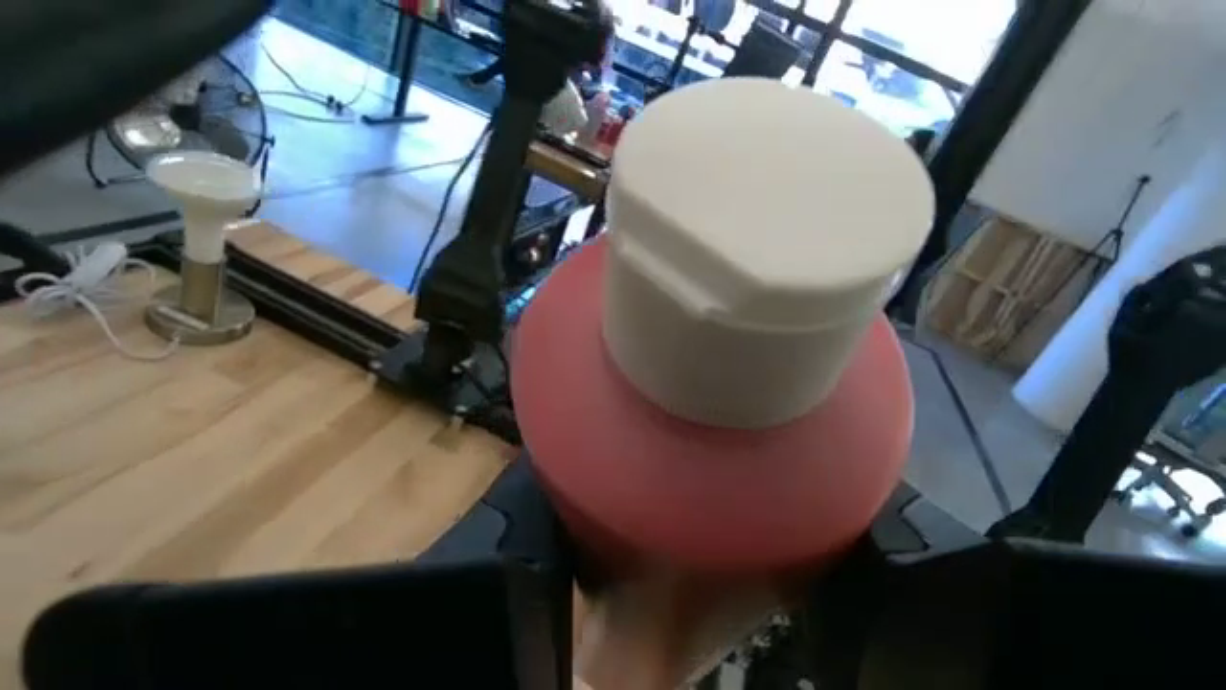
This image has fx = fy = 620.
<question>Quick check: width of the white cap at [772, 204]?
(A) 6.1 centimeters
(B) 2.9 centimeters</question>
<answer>(B) 2.9 centimeters</answer>
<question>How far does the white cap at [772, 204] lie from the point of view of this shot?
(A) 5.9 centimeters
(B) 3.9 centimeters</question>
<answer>(A) 5.9 centimeters</answer>
